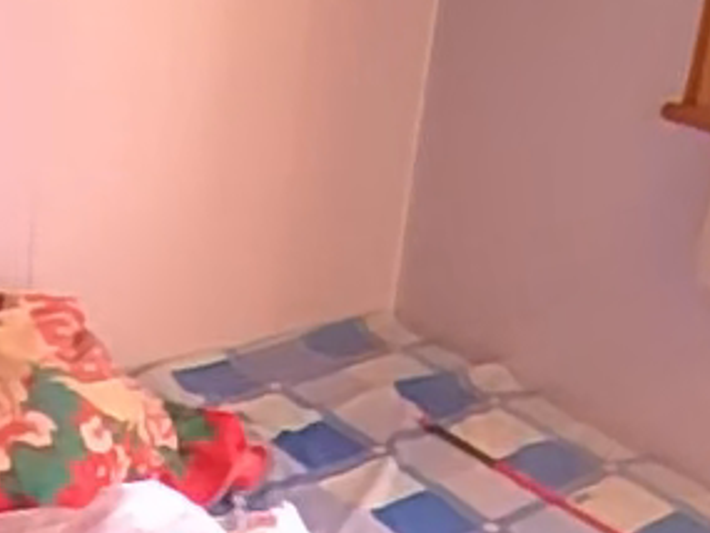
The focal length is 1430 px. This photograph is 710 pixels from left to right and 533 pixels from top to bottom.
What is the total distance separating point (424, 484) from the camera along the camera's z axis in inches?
66.15

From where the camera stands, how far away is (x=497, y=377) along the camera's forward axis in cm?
191.5

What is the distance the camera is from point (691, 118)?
1.64 m

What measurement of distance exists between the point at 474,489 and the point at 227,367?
373mm

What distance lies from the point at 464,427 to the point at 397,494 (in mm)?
185

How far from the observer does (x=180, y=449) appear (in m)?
1.65

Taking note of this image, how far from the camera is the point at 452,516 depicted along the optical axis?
1621mm

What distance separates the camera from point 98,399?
1.53 metres

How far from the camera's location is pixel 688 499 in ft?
5.49

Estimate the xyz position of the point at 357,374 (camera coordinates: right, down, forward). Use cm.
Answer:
(0.1, 14.0, 186.0)

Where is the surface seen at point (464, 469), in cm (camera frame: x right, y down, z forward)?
(12.8, 24.2, 172.4)

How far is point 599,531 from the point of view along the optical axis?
160.5 centimetres

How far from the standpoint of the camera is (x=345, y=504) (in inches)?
62.73

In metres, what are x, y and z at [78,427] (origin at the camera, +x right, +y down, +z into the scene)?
(-0.291, 0.169, 1.486)
